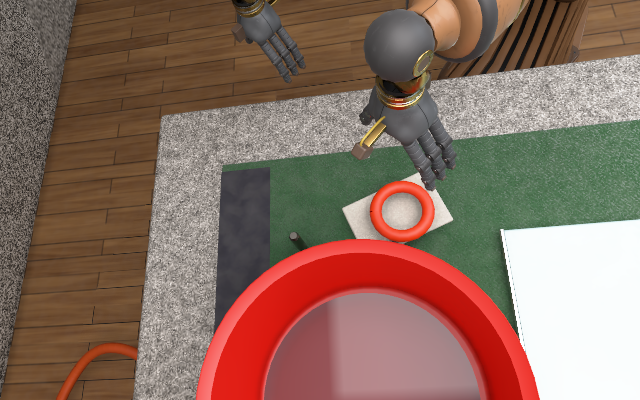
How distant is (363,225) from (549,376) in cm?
44.4

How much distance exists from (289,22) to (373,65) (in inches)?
74.99

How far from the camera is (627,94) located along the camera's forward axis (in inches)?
41.22

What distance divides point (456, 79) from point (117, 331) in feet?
5.128

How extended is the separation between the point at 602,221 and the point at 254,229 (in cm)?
71.6

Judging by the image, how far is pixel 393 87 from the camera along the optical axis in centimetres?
60.2

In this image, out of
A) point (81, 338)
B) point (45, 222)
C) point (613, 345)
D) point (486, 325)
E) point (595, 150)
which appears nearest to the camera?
point (486, 325)

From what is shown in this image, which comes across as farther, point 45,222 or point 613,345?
point 45,222

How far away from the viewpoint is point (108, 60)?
2.399m

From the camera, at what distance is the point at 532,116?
106.7cm

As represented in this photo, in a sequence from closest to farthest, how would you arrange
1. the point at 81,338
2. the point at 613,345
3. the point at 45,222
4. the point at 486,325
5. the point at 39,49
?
the point at 486,325
the point at 613,345
the point at 81,338
the point at 45,222
the point at 39,49

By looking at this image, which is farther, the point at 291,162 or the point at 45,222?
the point at 45,222

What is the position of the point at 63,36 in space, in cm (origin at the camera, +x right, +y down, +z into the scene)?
(-130.5, -83.2, 245.5)

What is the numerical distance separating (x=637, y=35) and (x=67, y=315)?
8.407 feet

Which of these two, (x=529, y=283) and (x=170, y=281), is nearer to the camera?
(x=529, y=283)

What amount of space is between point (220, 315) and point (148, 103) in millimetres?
1539

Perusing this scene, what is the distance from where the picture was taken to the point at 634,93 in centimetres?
104.5

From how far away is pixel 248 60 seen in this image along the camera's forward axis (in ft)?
7.366

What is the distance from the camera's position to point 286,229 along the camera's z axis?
3.495 ft

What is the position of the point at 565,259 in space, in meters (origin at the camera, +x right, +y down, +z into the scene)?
(0.474, 0.115, 0.931)

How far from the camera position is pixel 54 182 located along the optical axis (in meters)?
2.193

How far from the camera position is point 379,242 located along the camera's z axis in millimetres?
761

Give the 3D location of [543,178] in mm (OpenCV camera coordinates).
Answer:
(466, -45, 1005)
